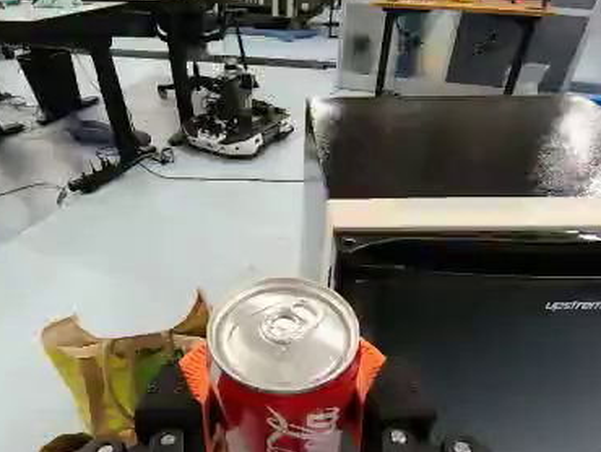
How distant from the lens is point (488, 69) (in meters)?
3.095

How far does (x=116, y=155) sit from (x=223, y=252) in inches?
41.96

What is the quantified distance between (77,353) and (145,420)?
90.6cm

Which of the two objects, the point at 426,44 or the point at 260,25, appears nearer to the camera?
the point at 426,44

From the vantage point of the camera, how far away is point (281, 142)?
2.614 m

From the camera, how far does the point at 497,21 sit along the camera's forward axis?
2955mm

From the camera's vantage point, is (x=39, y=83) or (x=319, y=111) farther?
(x=39, y=83)

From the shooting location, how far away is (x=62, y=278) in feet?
4.783

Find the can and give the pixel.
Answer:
(286,434)

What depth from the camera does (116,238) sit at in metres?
1.696

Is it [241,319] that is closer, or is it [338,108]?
[241,319]

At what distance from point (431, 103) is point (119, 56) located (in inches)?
196.89

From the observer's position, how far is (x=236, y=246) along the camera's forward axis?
1.665 m

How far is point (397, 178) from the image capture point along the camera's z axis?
44.8 centimetres

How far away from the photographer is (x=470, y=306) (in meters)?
0.371

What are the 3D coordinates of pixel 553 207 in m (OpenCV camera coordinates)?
(0.246, -0.016, 0.396)

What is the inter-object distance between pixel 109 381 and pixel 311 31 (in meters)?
5.652

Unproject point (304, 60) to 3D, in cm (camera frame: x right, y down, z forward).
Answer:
(3.1, -170.5, 436.2)
